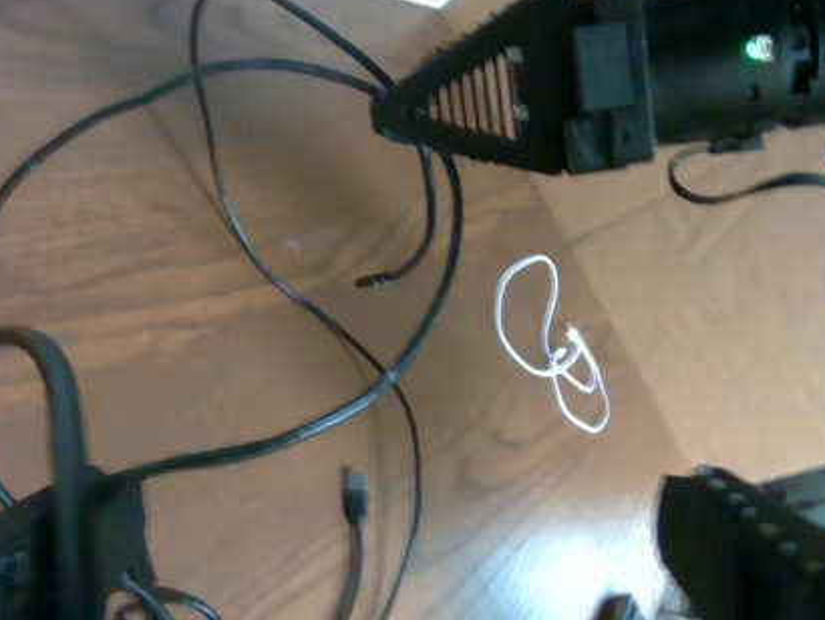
Measured from the fingertips, the small plug at <353, 478> is 39.1 cm away.
